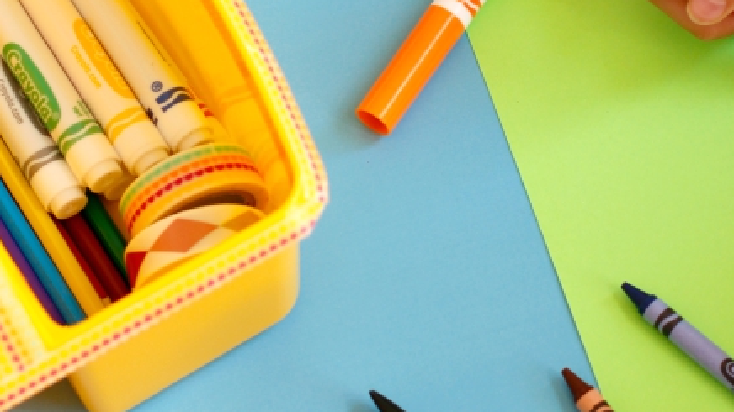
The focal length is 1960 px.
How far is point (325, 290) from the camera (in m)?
0.65
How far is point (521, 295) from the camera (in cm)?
64.7
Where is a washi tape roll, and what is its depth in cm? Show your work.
Position in the image: (192, 185)
Endpoints: (120, 204), (256, 169)
Size in the image = sqrt((256 - 120)**2 + (204 - 169)**2) = 140 px
True size ~ 4.3 cm
Distance = focal length * true size / size in the image = 1960 * 4.3 / 140 = 60.2 cm
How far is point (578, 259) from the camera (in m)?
0.65
